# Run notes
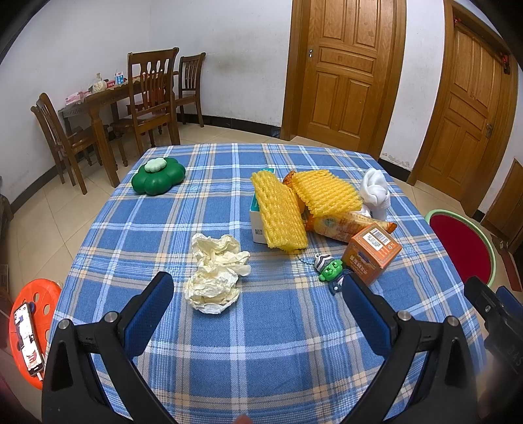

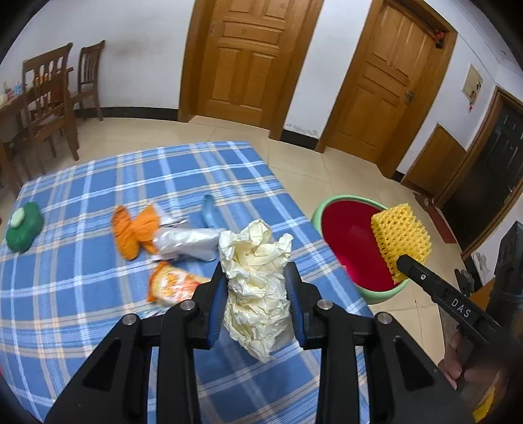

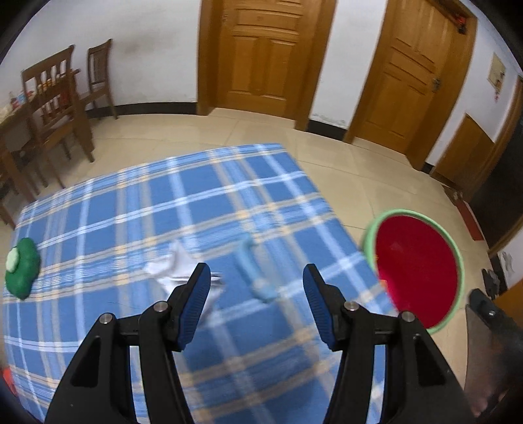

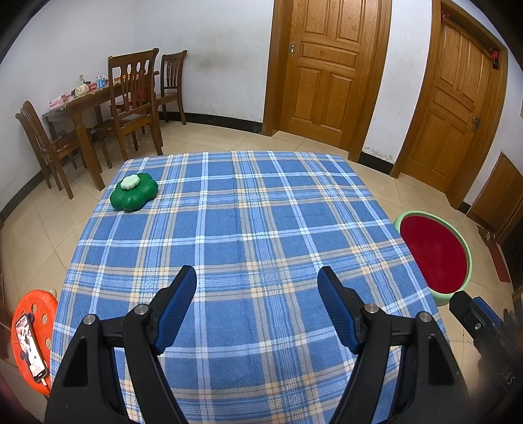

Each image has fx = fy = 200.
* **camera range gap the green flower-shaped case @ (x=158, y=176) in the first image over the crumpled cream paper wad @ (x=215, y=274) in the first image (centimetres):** 11.8
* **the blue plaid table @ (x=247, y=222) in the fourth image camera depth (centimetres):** 29.8
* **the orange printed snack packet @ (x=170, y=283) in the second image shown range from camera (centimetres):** 17.4
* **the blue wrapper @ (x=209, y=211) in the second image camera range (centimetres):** 26.2
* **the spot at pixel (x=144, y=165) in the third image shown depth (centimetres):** 27.7
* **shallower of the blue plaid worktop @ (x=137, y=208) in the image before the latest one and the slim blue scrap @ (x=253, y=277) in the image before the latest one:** slim blue scrap
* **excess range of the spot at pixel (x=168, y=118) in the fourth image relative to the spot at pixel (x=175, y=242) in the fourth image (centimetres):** 190.5
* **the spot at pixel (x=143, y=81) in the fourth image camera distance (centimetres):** 99.1
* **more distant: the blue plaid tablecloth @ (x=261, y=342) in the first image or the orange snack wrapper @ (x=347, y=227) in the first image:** orange snack wrapper
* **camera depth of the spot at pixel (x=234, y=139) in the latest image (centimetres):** 180.2
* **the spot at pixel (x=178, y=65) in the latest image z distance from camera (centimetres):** 157.9
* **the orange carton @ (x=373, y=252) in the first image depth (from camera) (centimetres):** 16.3
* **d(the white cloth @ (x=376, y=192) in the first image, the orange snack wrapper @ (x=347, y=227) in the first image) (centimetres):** 6.2
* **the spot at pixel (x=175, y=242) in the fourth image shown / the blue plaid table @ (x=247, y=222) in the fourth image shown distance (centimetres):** 11.0
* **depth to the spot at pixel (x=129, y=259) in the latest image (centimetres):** 23.3
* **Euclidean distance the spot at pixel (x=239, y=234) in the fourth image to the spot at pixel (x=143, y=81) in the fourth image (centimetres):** 142.5
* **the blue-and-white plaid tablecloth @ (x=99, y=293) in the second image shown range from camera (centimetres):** 15.8
